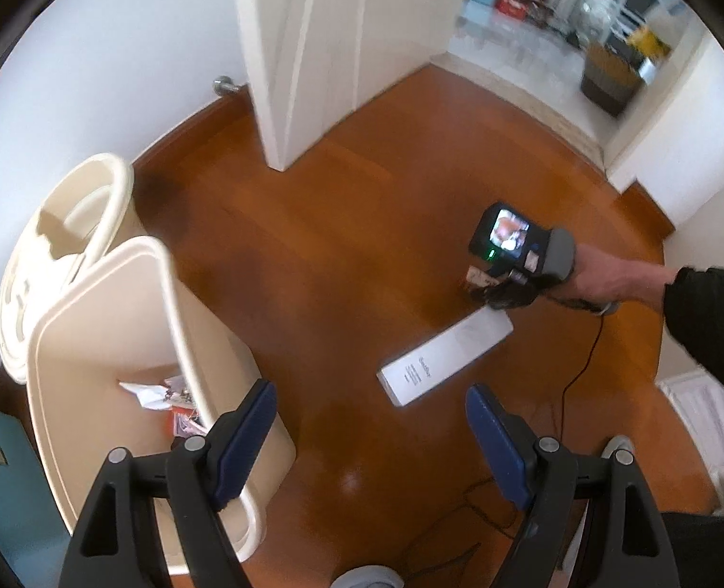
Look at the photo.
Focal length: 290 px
the spot at [387, 329] to the spot at [508, 491] depth separation (inches) = 14
shallower of the spot at [547, 127] and the spot at [397, 123] = spot at [397, 123]
less depth (the spot at [160, 326] vs the spot at [412, 202]) = spot at [160, 326]
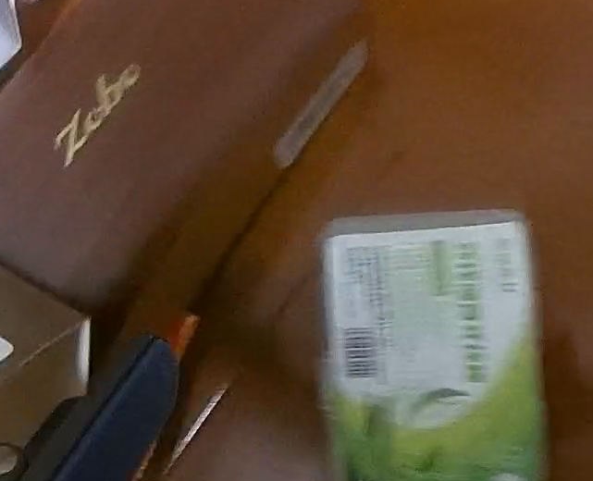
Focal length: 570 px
the spot at [477, 133] to the spot at [293, 45] depth separation (inches) = 1
shallower of the spot at [132, 454] and the spot at [487, 171] = spot at [132, 454]
less depth (the spot at [529, 137] vs the spot at [501, 401]) = spot at [501, 401]
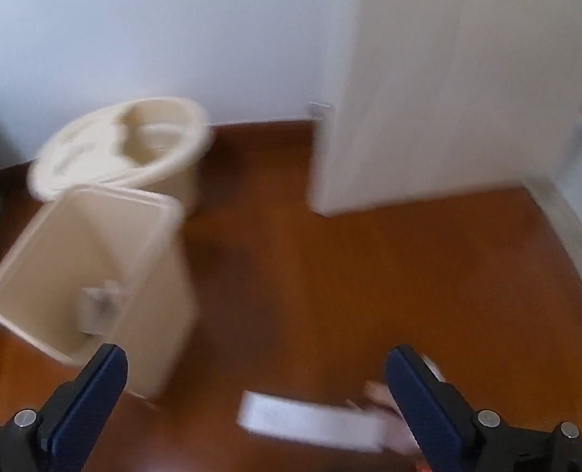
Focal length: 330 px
the spot at [339, 229] to the spot at [368, 432] depth separation (inches) = 10
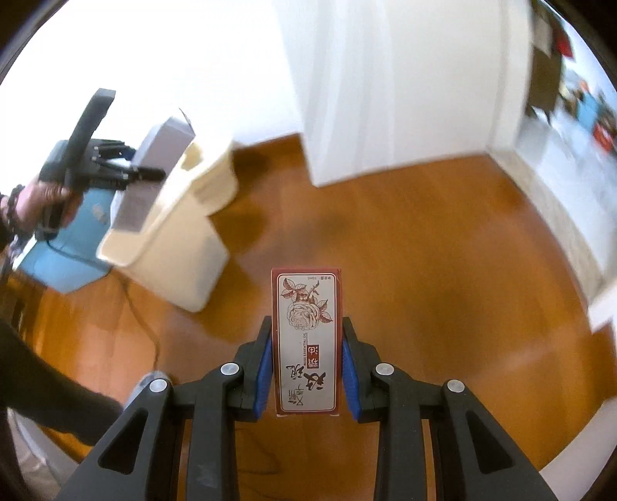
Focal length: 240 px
the spot at [490, 224] to the spot at [471, 295] depth separation (inches) = 3
